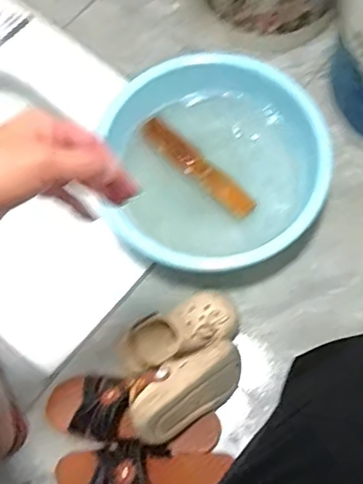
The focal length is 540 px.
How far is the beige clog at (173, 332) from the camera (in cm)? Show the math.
Edge pixels: (121, 355), (237, 311)
True size ≈ 17.3 cm
Size in the image = sqrt((237 - 121)^2 + (355 - 311)^2) = 124 px
Distance = focal length * true size / size in the image = 540 * 17.3 / 124 = 75.3 cm
